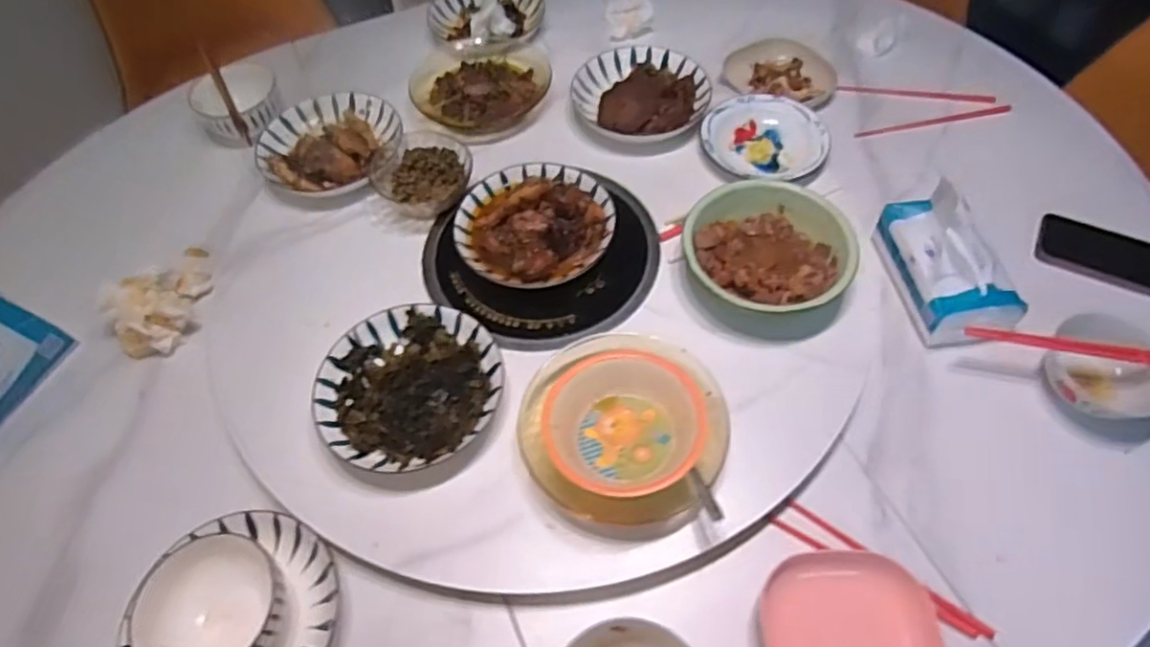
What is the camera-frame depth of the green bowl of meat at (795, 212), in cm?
71.3
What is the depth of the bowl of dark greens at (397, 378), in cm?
65.4
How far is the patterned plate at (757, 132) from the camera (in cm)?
83.5
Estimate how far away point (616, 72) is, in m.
0.86
